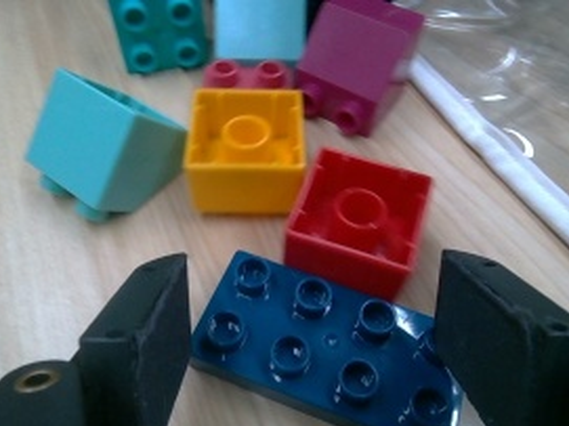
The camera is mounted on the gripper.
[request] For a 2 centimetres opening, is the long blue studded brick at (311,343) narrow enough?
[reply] no
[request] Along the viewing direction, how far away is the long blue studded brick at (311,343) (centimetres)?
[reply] 11.0
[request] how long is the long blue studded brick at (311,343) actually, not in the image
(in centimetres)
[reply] 6.3
